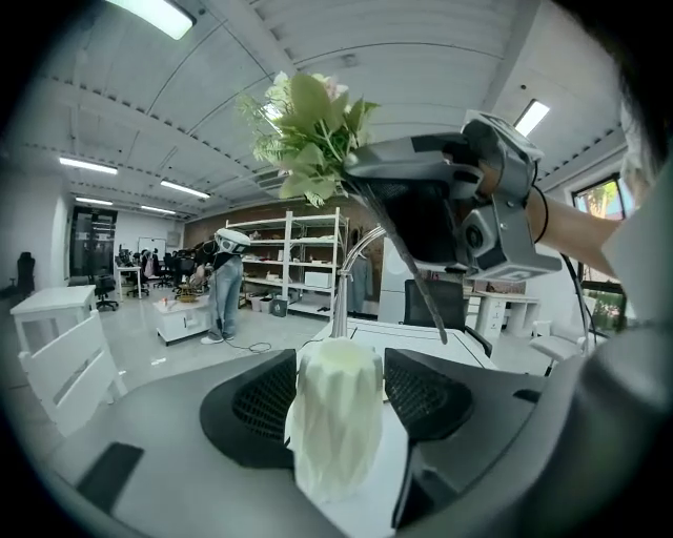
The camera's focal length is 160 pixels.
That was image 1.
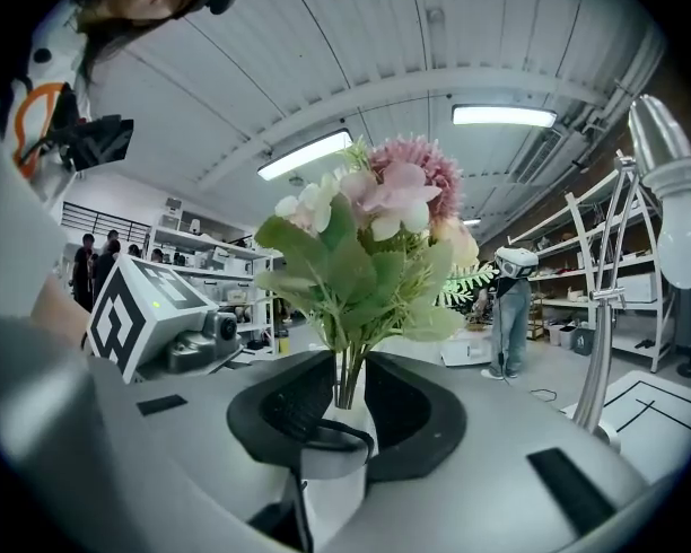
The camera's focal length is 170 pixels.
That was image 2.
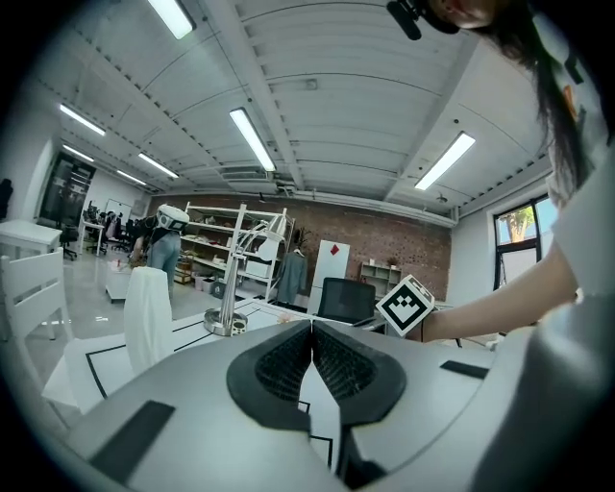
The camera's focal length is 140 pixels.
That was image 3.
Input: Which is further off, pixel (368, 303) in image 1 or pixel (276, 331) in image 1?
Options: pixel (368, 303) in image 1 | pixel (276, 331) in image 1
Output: pixel (368, 303) in image 1
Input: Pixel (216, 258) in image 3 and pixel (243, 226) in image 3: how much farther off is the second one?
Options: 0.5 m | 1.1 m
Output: 0.5 m
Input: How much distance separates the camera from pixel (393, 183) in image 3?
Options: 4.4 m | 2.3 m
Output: 2.3 m
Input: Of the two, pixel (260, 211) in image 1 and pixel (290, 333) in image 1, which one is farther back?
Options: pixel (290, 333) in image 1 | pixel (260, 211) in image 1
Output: pixel (260, 211) in image 1
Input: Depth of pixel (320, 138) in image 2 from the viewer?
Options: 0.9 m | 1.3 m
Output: 1.3 m
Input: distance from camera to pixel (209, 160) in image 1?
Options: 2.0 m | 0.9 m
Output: 2.0 m
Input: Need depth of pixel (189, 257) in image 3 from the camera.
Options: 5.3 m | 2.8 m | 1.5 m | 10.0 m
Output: 2.8 m
